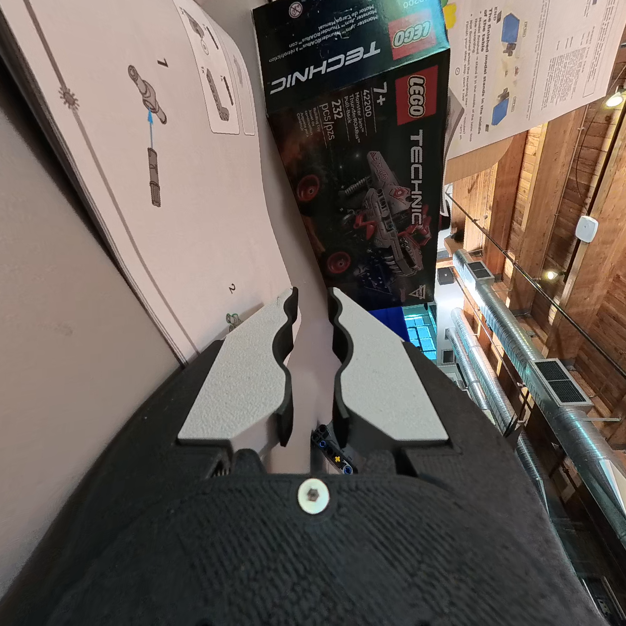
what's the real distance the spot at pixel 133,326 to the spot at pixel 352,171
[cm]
23.2 centimetres
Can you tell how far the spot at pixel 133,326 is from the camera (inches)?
3.0 inches
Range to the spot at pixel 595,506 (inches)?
129.7 inches
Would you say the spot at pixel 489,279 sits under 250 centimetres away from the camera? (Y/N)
N
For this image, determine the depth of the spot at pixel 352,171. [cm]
24.2 centimetres
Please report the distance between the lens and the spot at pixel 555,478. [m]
4.166 metres
